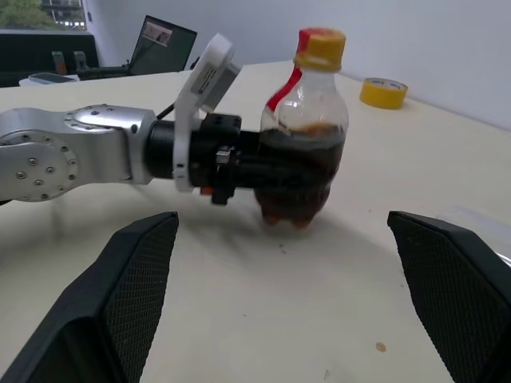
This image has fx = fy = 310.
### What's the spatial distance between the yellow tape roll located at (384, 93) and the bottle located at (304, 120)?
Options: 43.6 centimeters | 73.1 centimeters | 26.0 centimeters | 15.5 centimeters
43.6 centimeters

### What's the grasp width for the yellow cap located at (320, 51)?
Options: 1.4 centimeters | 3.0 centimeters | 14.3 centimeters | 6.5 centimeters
3.0 centimeters

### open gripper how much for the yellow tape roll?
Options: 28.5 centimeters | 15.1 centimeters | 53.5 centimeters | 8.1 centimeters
8.1 centimeters

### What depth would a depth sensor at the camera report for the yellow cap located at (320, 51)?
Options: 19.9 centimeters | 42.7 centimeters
19.9 centimeters

